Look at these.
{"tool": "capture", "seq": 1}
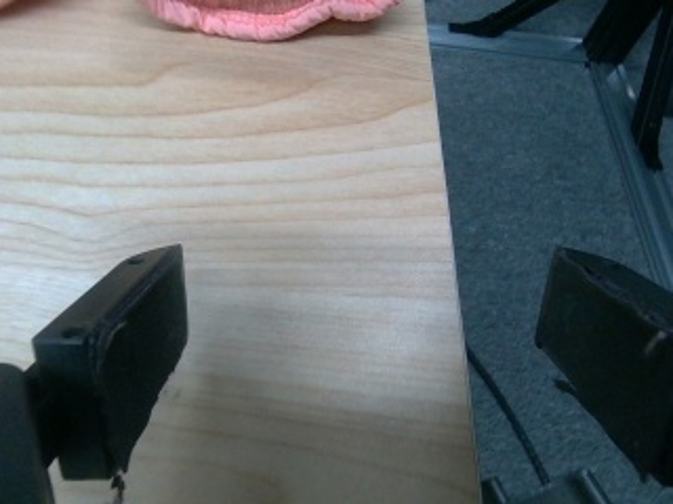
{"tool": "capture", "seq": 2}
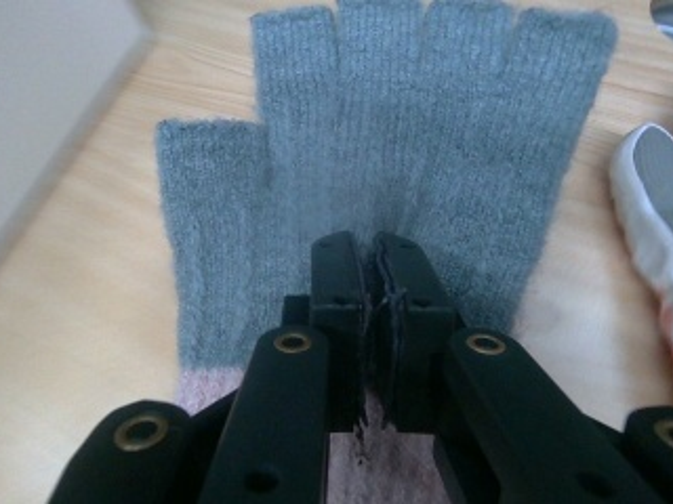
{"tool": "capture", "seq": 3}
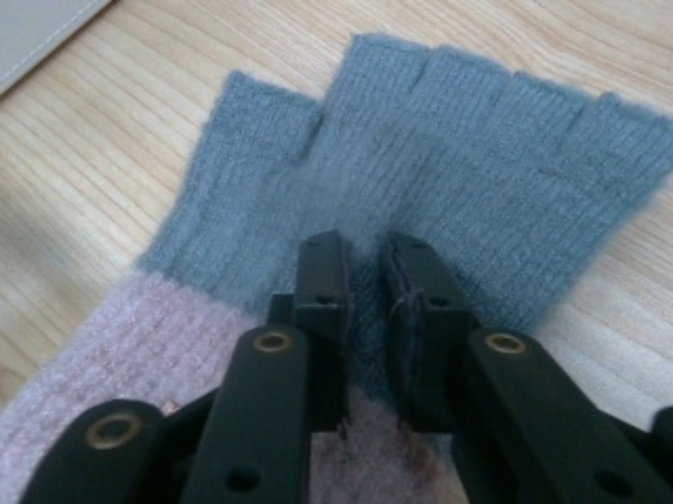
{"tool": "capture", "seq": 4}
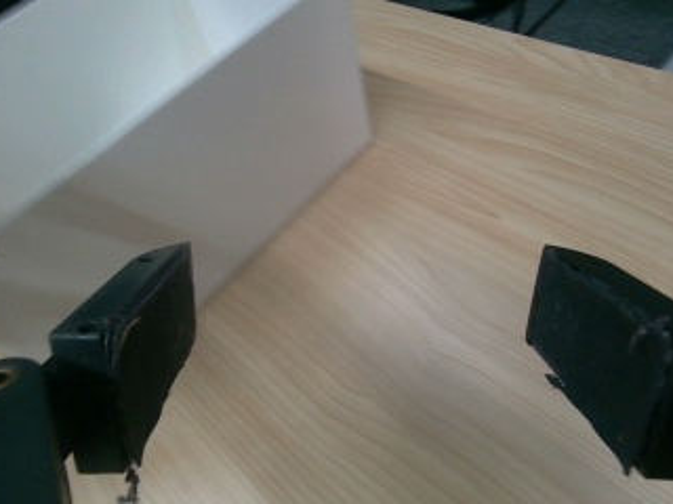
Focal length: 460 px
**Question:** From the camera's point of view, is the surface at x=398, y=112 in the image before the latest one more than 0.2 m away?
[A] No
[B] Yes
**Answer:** A

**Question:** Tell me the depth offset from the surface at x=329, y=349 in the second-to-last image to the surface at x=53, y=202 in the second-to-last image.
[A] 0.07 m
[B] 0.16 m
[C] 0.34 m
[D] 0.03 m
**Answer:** A

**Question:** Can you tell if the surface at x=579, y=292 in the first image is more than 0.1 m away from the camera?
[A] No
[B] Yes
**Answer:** A

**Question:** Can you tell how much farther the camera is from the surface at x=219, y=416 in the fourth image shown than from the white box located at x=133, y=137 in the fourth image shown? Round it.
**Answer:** 0.06 m

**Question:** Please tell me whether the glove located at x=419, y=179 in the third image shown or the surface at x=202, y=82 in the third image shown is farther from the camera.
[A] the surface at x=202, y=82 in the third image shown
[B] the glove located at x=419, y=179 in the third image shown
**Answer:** A

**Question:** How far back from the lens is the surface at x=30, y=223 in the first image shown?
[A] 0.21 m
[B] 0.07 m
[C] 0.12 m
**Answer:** C

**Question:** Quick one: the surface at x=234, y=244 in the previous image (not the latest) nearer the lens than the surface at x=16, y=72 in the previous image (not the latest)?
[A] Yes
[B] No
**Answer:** A

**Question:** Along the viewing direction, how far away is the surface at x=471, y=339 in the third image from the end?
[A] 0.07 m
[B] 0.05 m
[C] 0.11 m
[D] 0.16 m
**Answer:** A

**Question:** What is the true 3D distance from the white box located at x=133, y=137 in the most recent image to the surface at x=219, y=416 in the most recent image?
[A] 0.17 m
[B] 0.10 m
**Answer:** A

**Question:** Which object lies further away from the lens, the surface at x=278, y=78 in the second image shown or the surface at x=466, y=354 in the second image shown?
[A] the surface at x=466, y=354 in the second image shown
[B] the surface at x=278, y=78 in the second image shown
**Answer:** B

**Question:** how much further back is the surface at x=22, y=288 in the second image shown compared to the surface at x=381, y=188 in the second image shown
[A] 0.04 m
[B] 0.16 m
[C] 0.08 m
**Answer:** C

